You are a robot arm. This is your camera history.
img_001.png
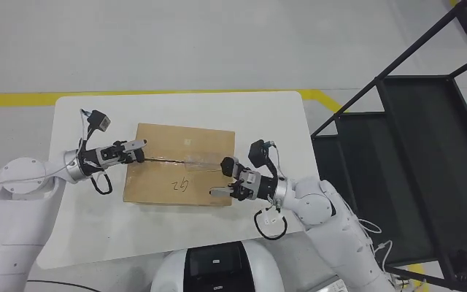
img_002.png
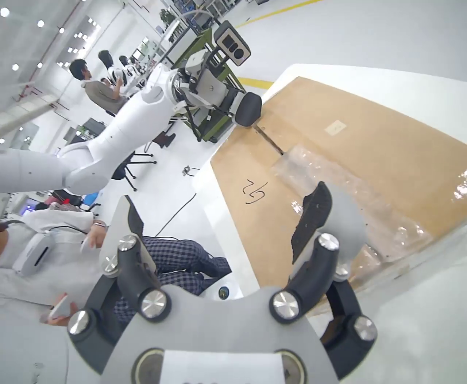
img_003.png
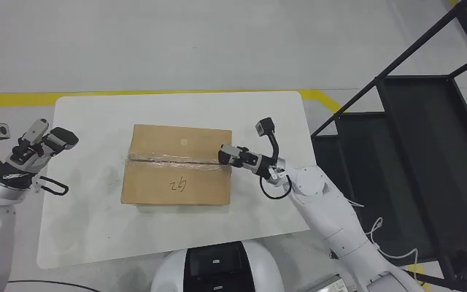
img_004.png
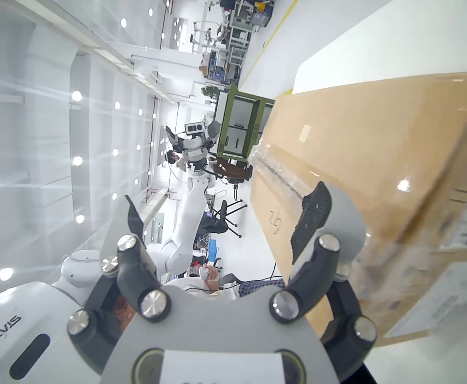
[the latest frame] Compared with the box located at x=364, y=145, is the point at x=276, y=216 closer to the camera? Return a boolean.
False
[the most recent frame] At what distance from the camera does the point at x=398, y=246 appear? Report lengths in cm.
9.5
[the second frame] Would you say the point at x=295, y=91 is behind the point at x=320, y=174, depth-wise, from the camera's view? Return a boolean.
True
